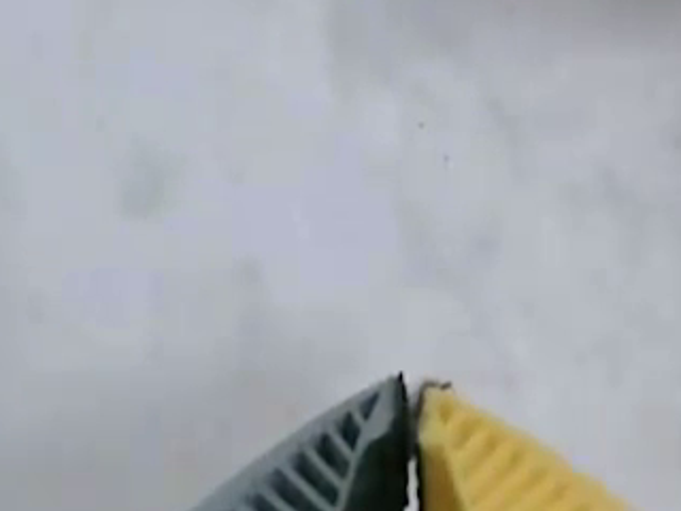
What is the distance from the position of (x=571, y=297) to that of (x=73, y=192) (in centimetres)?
9.2

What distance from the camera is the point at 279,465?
11.6 cm

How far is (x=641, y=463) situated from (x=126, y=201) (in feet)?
0.332

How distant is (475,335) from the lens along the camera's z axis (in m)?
0.162

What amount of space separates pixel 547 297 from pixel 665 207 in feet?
0.088

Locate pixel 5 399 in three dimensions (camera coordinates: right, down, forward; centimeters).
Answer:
(-5.6, 2.4, 17.2)

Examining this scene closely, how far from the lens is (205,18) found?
0.192 meters

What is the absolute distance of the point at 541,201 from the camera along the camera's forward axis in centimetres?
16.8

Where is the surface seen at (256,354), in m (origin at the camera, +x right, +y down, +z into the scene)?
(-0.014, 0.017, 0.167)

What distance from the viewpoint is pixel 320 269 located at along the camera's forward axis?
6.69 inches

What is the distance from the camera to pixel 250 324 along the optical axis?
6.65 inches

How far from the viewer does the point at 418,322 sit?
0.164 meters

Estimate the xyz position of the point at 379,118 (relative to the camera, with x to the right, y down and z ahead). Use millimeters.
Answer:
(7, -25, 178)

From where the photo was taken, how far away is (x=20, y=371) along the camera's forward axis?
173 mm

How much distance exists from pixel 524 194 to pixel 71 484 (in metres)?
0.090

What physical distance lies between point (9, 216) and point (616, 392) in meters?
0.112

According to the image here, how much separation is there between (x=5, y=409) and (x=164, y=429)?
2.8 centimetres

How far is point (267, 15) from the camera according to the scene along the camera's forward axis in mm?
189
